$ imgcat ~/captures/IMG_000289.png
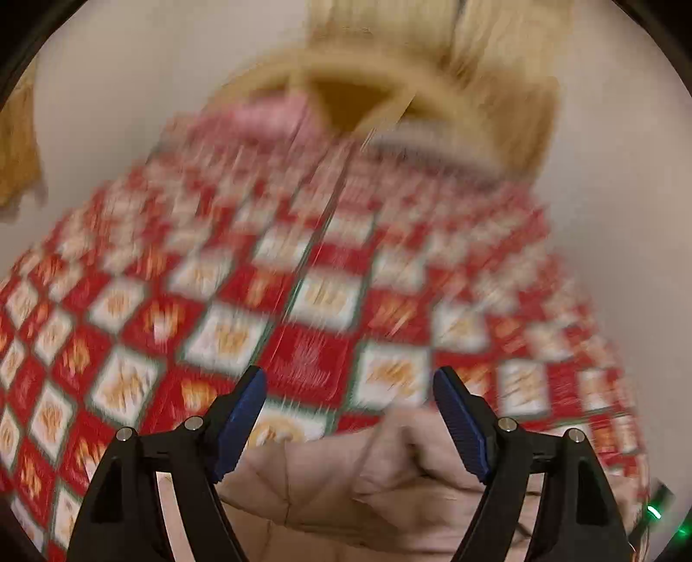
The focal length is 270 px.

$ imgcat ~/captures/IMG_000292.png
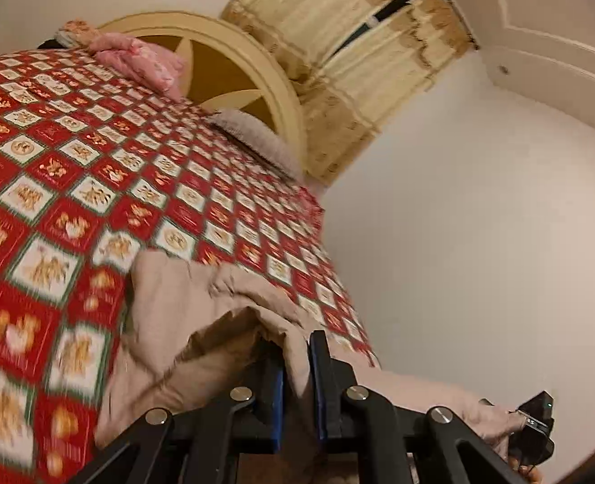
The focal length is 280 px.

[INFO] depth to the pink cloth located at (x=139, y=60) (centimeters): 89.1
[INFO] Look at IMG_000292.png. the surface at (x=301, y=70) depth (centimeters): 154.4
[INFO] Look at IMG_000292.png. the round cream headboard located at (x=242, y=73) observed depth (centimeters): 145.1
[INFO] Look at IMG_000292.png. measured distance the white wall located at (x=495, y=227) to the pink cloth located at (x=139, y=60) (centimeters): 210.6
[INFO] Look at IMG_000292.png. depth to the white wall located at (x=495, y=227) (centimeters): 138.5
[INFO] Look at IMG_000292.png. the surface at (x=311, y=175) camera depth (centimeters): 200.7
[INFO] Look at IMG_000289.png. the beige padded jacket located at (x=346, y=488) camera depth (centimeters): 17.5
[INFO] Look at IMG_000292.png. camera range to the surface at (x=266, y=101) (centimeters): 159.7
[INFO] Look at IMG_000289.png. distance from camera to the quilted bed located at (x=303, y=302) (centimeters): 32.4
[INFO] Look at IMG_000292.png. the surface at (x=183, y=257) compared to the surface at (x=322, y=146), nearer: surface at (x=183, y=257)
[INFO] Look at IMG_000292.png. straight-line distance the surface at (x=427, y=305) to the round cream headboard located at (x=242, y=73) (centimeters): 180.6
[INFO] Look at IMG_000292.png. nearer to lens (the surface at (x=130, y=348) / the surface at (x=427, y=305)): surface at (x=130, y=348)
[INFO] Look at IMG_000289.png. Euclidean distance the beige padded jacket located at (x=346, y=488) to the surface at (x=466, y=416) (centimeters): 15.8
